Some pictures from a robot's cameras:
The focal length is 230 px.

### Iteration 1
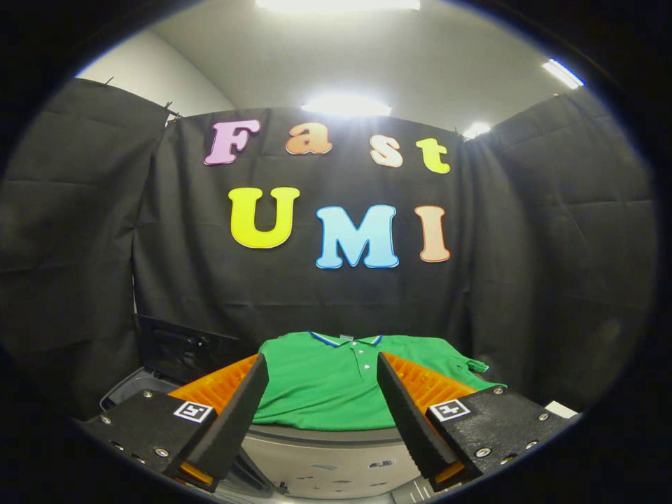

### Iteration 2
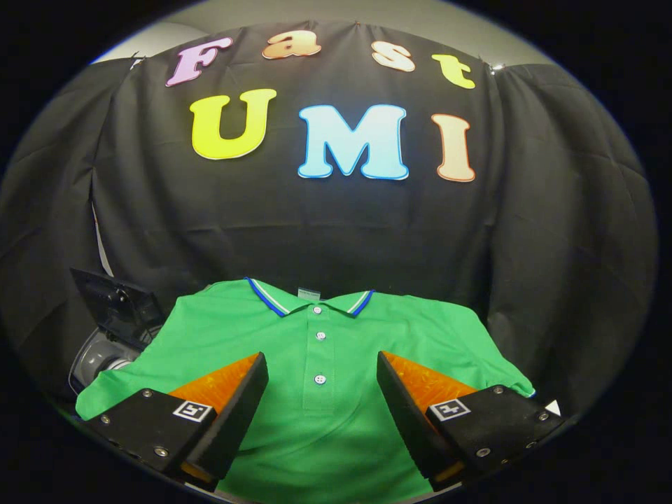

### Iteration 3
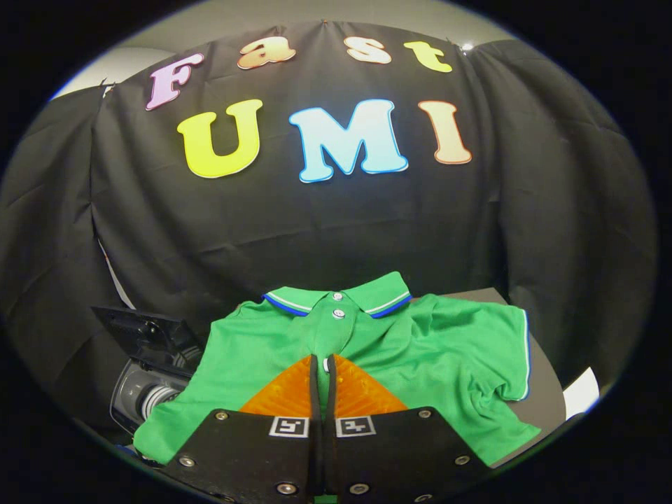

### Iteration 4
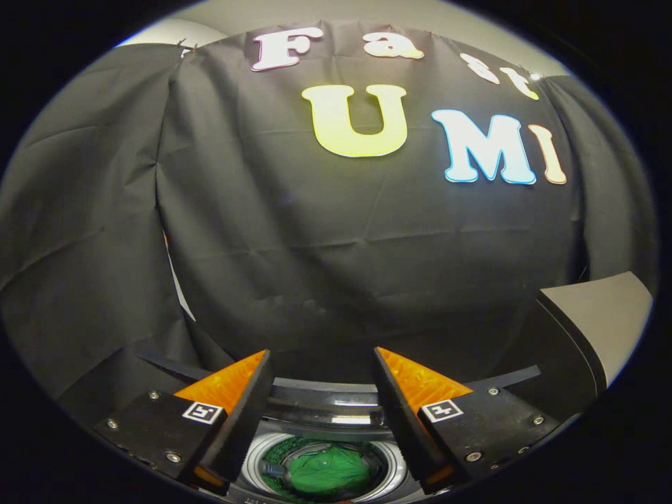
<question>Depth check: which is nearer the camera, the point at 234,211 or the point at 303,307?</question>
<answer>The point at 234,211</answer>
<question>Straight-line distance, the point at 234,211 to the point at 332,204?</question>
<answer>About 28.1 centimeters</answer>
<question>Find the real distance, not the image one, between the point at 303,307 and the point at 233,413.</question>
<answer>About 64.2 centimeters</answer>
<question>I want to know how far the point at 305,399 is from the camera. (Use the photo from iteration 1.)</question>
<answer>About 23.4 centimeters</answer>
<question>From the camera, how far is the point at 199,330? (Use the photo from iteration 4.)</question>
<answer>About 63.8 centimeters</answer>
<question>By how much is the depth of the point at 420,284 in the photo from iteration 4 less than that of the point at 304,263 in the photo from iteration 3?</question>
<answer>11.5 centimeters</answer>
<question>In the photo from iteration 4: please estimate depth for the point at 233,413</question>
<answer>About 6.7 centimeters</answer>
